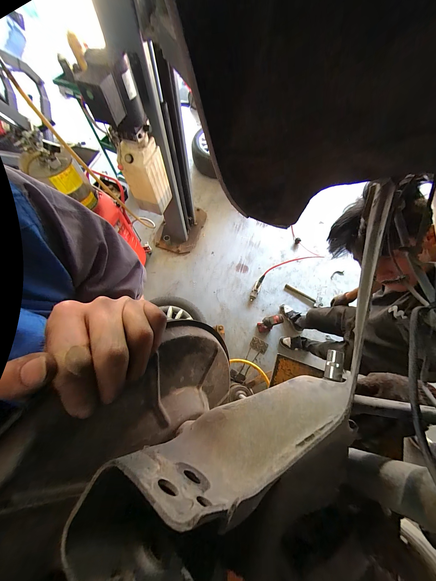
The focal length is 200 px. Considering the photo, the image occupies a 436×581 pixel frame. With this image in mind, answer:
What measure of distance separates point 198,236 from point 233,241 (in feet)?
1.199

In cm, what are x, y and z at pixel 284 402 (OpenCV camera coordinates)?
(6.6, 11.2, 20.4)

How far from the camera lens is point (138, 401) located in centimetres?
18.0

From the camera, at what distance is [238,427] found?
189 mm

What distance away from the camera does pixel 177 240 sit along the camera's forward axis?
2098 mm

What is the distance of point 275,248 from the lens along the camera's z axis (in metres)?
2.041

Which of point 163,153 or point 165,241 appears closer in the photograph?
point 163,153

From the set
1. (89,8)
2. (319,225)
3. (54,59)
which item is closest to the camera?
(89,8)

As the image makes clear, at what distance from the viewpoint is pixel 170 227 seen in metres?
2.033

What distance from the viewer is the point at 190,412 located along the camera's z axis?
22.3 centimetres

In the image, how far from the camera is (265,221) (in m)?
0.331

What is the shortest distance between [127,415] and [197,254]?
1.947m

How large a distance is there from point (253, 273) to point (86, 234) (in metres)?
1.801

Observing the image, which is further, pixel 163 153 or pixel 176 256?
pixel 176 256

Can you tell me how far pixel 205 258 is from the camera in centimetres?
204.4

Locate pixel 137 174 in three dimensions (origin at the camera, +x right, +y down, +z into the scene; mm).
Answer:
(-433, -626, 1107)

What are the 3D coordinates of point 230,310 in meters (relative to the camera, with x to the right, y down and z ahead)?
(0.120, 0.183, 1.889)

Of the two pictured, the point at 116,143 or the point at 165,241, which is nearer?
the point at 116,143

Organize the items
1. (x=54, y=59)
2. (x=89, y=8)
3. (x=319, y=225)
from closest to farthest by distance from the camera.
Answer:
1. (x=89, y=8)
2. (x=54, y=59)
3. (x=319, y=225)

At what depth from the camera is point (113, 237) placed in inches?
10.39

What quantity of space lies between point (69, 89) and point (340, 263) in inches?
100.19

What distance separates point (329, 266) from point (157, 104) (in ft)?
5.986

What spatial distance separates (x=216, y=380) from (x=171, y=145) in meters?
1.731
